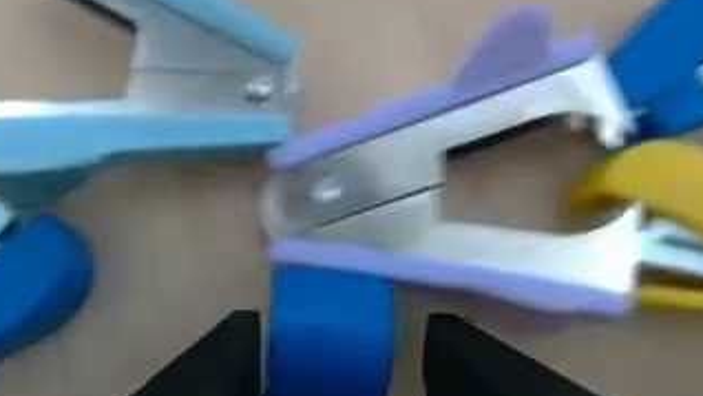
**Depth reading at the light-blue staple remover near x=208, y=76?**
11.1 centimeters

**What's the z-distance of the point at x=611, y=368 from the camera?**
12.2 centimeters

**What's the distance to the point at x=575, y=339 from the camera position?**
12.3 centimeters

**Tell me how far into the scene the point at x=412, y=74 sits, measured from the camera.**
13.0 centimeters

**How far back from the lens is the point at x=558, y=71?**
11.4 centimeters

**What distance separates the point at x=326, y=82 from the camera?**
12.8 centimeters

